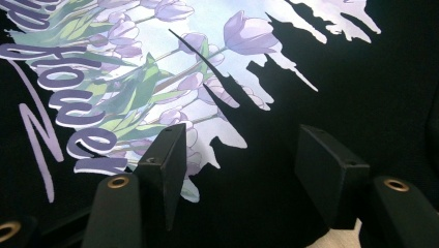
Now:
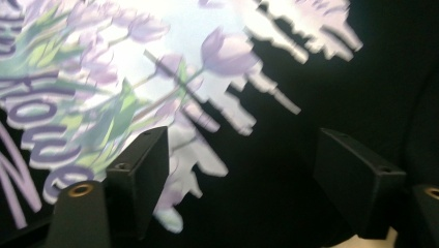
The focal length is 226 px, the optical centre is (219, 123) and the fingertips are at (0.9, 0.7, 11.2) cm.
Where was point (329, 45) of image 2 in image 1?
[347, 31]
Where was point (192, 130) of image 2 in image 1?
[214, 105]
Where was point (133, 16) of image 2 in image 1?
out of view
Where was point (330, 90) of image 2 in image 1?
[348, 71]
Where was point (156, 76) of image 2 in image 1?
[179, 51]
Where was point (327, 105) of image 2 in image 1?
[345, 86]
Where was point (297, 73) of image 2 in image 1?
[316, 55]
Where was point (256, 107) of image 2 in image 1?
[276, 84]
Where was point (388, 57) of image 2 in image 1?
[407, 42]
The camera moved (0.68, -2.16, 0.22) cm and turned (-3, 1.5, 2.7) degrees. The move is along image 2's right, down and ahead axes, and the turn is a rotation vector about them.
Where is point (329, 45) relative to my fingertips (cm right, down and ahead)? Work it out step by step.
Match in image 1: (347, 31)
Lens distortion: small
With the camera's turn undone = (347, 31) rotated by (3, -1.5, -2.7) degrees = (337, 12)
Shift in y = 12 - 45 = -33 px
Pixels from centre = 12 - 123 = -111 px
Depth = (focal length * move down - pixels from centre * move ahead) / shift = (226 * (-2.16) - (-111) * 0.22) / (-33) = (-488.16 - (-24.42)) / (-33) = -463.74 / (-33) = 14.1 cm
Right of the camera = (x - centre x) * depth / focal length = (329 - 219) * 14.1 / 226 = 6.9 cm
Down from the camera = (y - centre y) * depth / focal length = (45 - 123) * 14.1 / 226 = -4.9 cm
From the fingertips = (right, down, depth) - fingertips = (6.9, -4.9, 14.1) - (0.9, 0.7, 11.2) = (6.0, -5.6, 2.9) cm
Between the fingers? no
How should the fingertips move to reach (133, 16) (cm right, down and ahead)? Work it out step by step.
Match in image 1: out of view, so can't triangulate
Depth ≈ 14.5 cm
Right of the camera ≈ -5.6 cm
Down from the camera ≈ -7.0 cm
From the fingertips = (right, down, depth) - fingertips = (-5.6, -7.0, 14.5) - (0.9, 0.7, 11.2) = (-6.5, -7.7, 3.3) cm
Between the fingers? no
